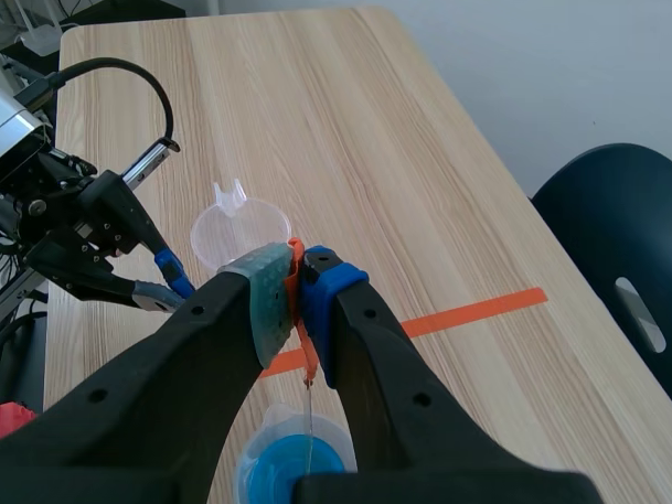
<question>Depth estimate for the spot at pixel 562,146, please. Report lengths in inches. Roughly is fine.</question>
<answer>roughly 40 inches</answer>
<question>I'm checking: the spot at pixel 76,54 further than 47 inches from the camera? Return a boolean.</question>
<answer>false</answer>
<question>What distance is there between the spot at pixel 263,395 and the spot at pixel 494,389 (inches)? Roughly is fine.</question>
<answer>roughly 9 inches</answer>
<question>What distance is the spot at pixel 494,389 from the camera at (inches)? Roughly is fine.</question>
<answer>roughly 17 inches</answer>
